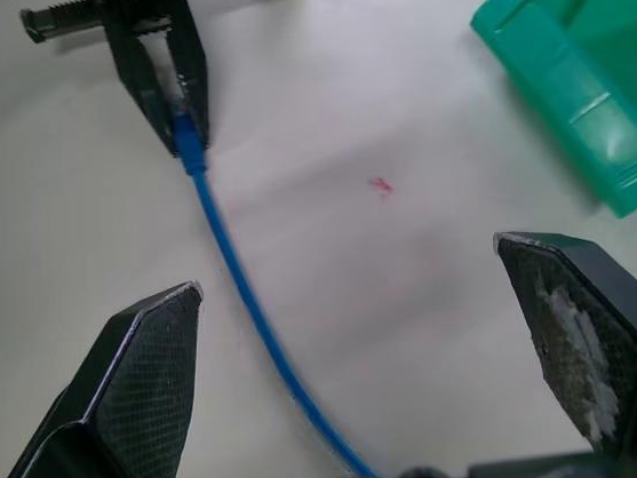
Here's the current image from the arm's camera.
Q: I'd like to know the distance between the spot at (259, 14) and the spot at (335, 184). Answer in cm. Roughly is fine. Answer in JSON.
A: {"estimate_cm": 12}
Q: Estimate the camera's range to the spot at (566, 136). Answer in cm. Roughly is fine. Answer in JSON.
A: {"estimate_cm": 19}
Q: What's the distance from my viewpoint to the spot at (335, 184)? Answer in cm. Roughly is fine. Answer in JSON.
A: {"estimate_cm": 21}
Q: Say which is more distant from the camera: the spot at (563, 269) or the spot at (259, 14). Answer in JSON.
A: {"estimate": "spot at (259, 14)"}
